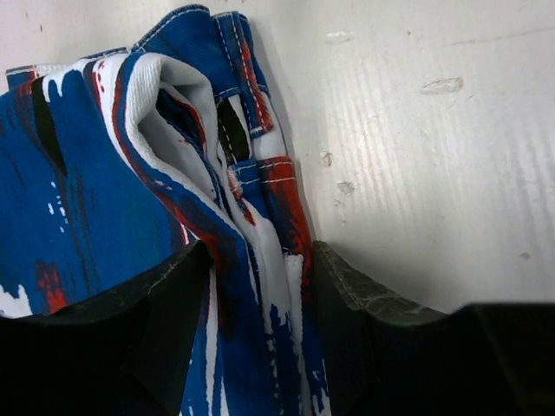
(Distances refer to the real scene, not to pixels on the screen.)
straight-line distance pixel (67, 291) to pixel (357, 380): 16 cm.
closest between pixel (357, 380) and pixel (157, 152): Pixel (357, 380).
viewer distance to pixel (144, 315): 7 cm.
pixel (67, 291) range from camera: 17 cm.
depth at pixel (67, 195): 16 cm.
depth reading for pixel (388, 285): 14 cm.
